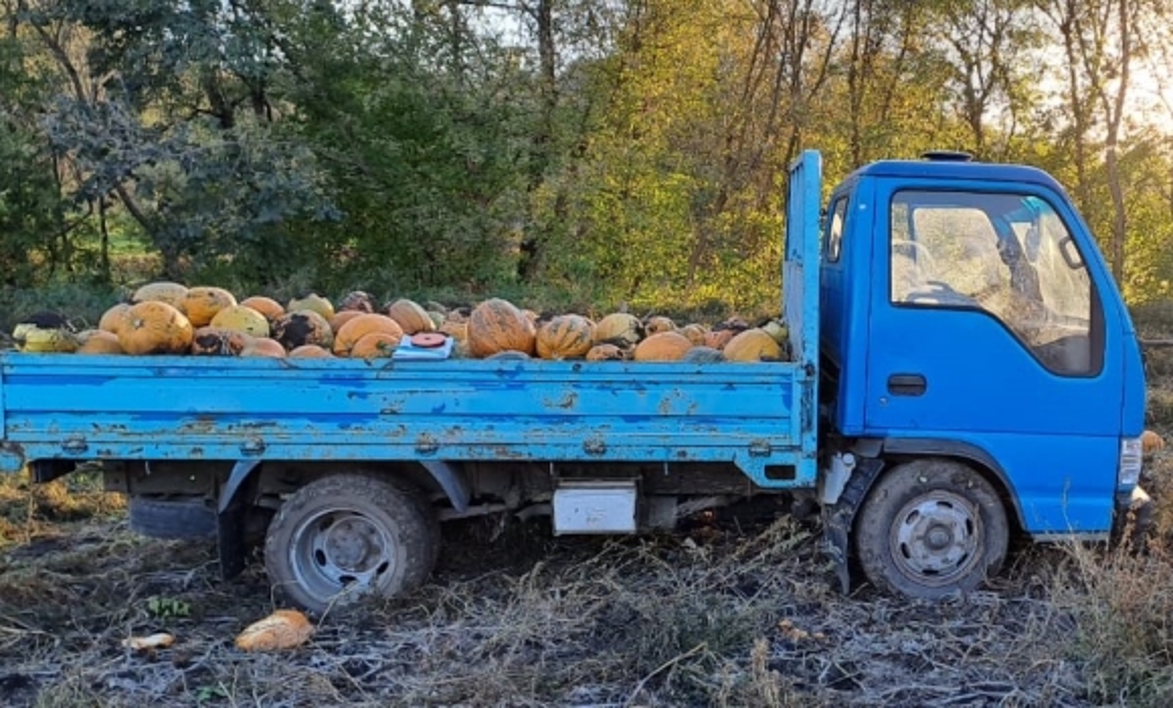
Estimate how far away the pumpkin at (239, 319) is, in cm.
517.6
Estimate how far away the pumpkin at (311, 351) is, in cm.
504.9
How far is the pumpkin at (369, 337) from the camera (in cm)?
530.5
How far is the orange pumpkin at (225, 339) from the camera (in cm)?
493.0
